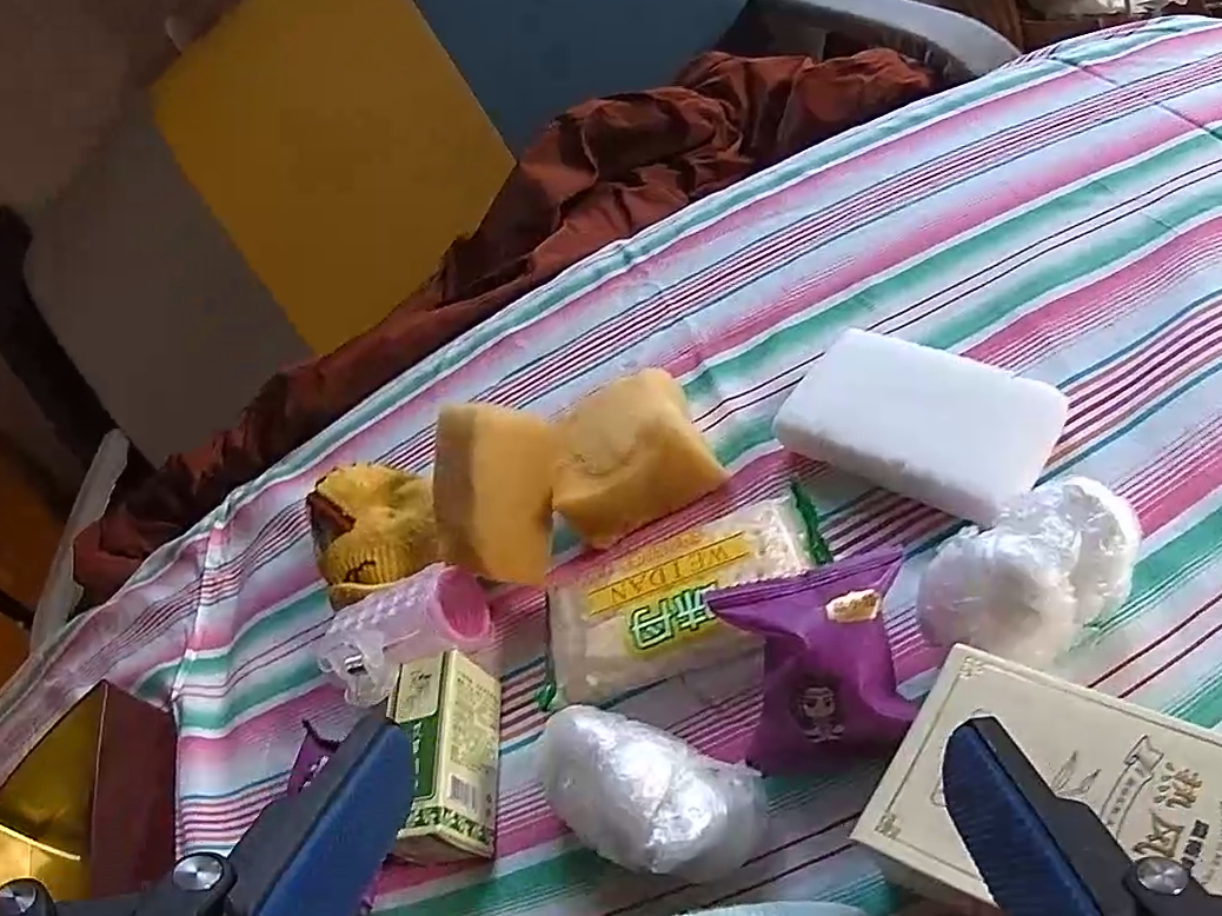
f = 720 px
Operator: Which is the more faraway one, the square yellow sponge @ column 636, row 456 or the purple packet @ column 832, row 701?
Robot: The square yellow sponge
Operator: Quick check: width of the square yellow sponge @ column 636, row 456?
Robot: 6.0 cm
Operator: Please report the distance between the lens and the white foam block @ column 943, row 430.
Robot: 23.6 cm
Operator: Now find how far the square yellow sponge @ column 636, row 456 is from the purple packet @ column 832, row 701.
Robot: 12.5 cm
